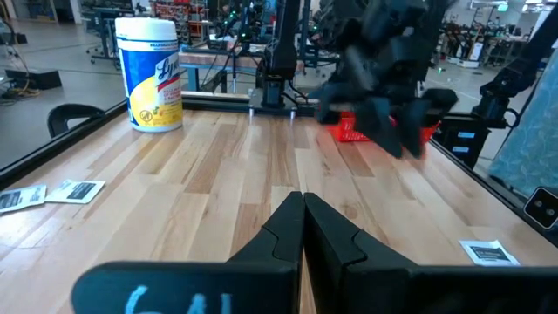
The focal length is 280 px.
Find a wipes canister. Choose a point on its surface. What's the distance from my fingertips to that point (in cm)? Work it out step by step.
Where the fingertips would meet: at (307, 209), depth ≈ 11.0 cm
Wipes canister: at (146, 35), depth ≈ 50.1 cm
Ahead = object depth - fingertip depth = 50.1 - 11.0 = 39.1 cm
Right of the fingertips ≈ -25.2 cm
Down from the fingertips ≈ -24.2 cm
Total distance = √(ahead² + right² + down²) = √(39.1² + (-25.2)² + (-24.2)²) = 52.4 cm
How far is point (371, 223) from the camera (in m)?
0.370
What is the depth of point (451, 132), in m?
0.781
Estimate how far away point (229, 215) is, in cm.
36.7
